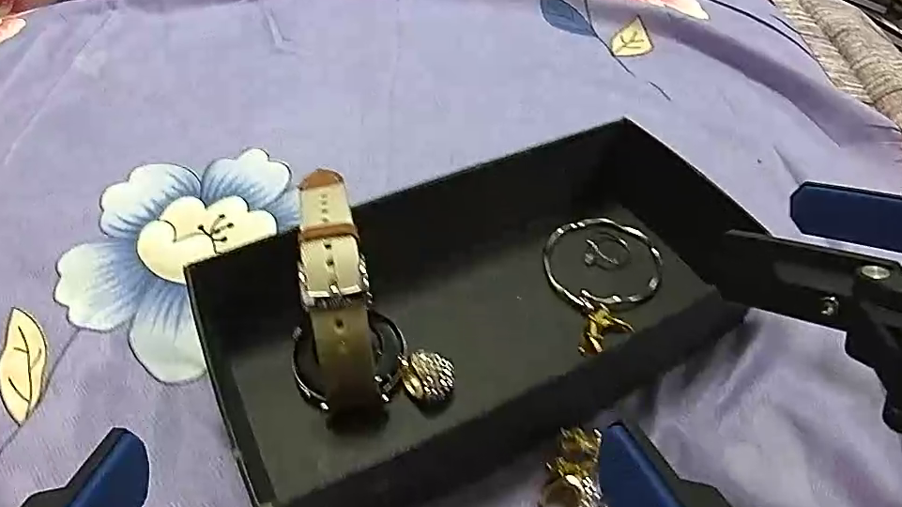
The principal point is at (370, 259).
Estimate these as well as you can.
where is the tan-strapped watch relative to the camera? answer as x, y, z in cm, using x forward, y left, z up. [16.3, 1.1, -0.4]
